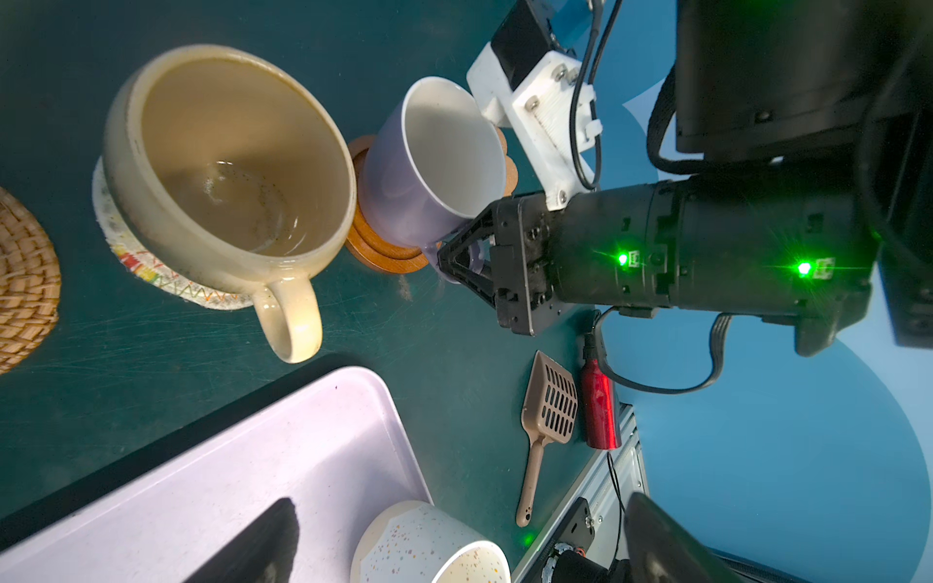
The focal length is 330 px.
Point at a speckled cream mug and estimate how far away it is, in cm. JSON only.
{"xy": [231, 180], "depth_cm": 20.9}
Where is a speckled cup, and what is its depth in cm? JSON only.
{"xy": [416, 545], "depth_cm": 22.2}
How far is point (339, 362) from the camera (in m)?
0.257
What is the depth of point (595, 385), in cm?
46.3
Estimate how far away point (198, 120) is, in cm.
16.0
